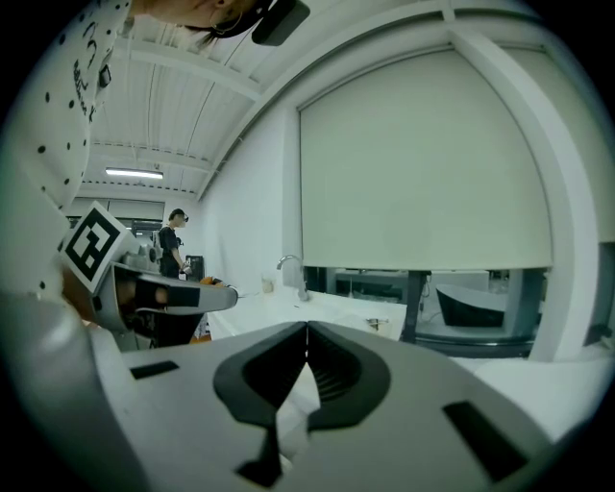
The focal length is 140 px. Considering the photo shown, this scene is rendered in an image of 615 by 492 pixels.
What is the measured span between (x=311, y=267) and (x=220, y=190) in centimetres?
212.7

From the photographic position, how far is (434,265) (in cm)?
55.6

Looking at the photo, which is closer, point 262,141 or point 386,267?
point 386,267

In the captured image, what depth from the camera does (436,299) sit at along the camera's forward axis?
110.4cm

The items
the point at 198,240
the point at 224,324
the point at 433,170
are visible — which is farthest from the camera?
the point at 198,240

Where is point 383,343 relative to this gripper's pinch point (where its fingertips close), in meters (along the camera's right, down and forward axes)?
(0.049, 0.002, -0.039)

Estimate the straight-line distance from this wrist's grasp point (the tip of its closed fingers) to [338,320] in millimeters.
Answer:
381

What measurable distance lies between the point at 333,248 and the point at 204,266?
10.545ft

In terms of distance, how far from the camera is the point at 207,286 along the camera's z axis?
0.131 meters

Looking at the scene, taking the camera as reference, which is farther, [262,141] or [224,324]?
[262,141]

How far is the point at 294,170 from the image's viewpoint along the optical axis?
3.679ft

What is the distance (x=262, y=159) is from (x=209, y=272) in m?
2.349

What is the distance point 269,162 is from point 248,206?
48.1cm

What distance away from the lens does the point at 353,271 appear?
148.2cm

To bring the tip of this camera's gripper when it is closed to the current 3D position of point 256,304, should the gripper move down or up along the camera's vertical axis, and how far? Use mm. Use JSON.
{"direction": "down", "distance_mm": 300}

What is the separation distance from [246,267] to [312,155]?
1.202m

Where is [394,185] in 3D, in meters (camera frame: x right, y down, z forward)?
(0.462, -0.326, 0.681)

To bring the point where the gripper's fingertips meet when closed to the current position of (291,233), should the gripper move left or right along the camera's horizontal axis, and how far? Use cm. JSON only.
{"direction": "left", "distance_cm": 12.2}

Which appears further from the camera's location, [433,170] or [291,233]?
[291,233]

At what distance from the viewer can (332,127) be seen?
936 mm

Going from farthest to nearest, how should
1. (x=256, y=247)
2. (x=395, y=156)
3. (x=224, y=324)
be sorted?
(x=256, y=247)
(x=395, y=156)
(x=224, y=324)

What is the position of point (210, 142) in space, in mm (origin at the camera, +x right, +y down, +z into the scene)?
(-1598, -1692, 1793)

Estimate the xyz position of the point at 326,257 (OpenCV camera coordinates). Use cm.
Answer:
(11.9, 7.4, 97.5)

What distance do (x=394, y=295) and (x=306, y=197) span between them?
113.6 cm

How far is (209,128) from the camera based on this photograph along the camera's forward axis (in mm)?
1492

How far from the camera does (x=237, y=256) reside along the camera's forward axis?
1.521 metres

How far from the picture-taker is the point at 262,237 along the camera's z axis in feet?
3.862
